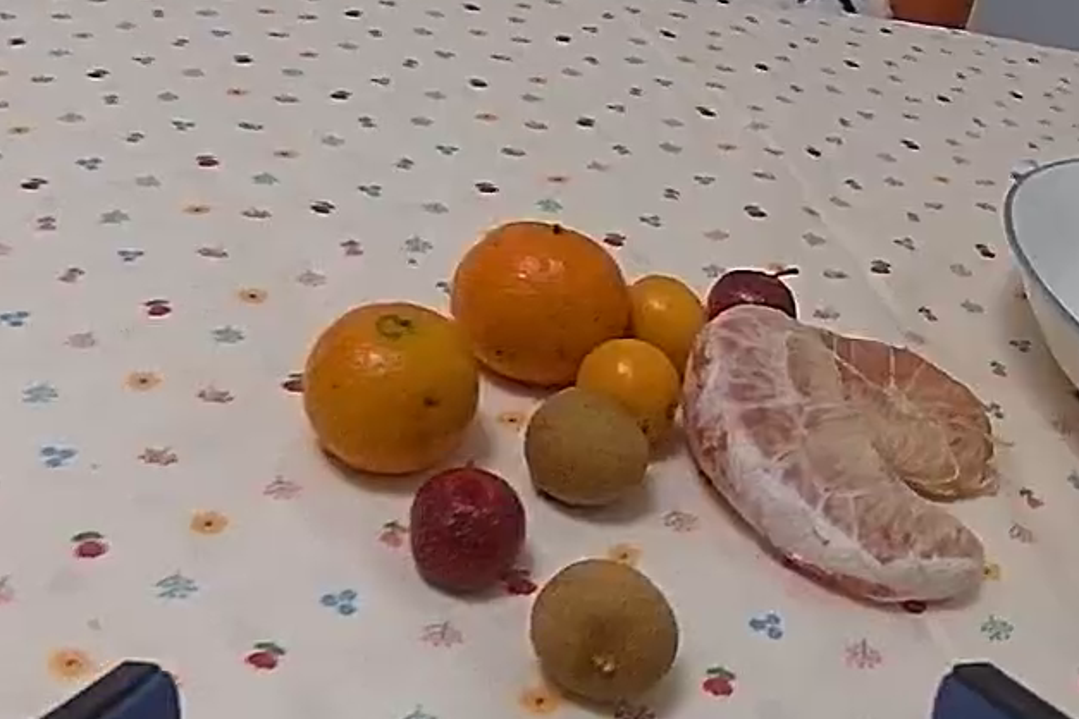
object width the brown fruit at (598, 626):
28 millimeters
